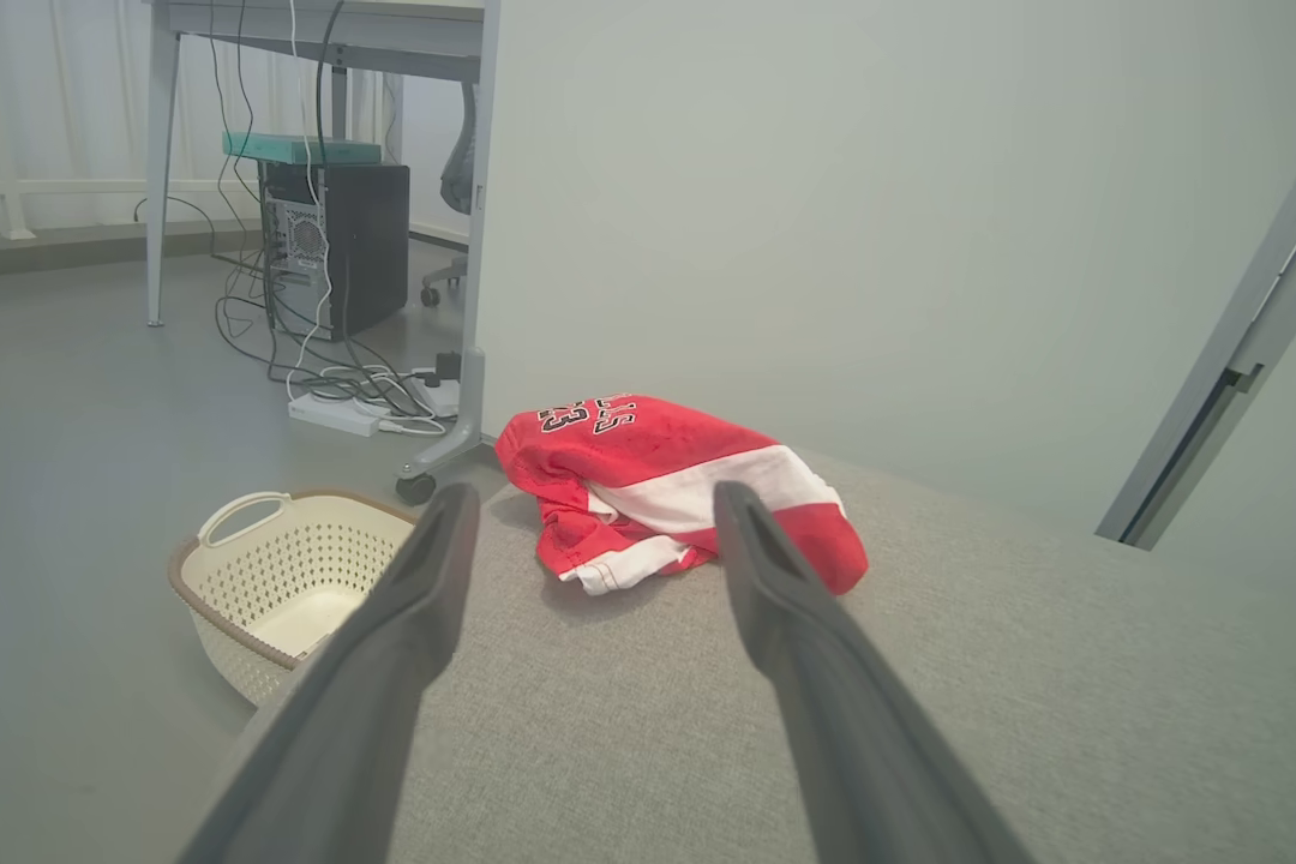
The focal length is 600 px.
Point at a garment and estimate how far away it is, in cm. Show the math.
Position in the image: (624, 457)
Edges: (681, 407), (681, 569)
Apparent size = 569 − 407 = 162 px
Actual size ≈ 9.3 cm
Depth = focal length × actual size / apparent size = 600 × 9.3 / 162 = 34.4 cm
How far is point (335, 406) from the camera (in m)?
1.248
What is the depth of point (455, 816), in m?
0.211
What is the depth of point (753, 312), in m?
0.827
